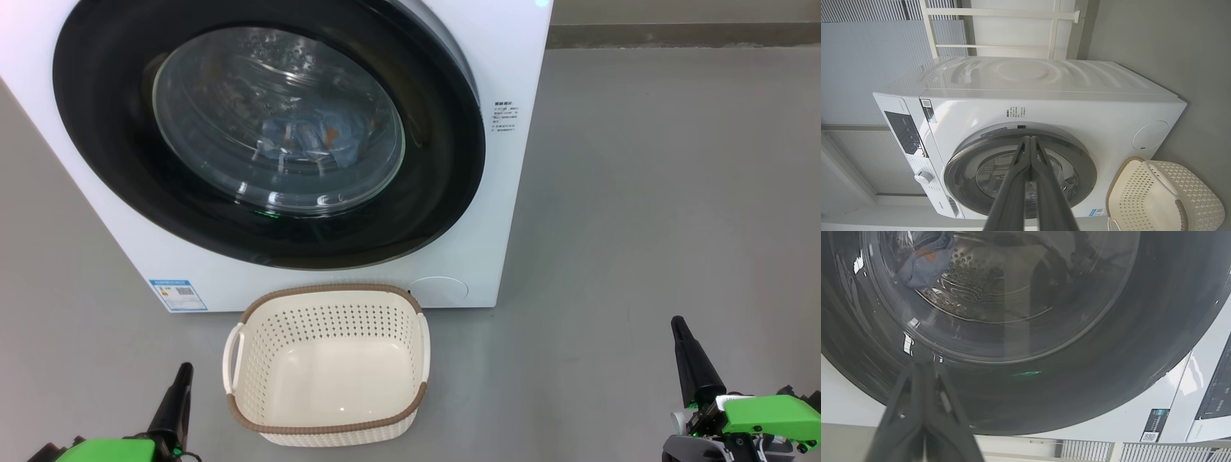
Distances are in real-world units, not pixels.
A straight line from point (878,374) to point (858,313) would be 8cm long.
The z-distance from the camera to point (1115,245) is 37cm.
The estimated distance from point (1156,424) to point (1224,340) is 14cm.
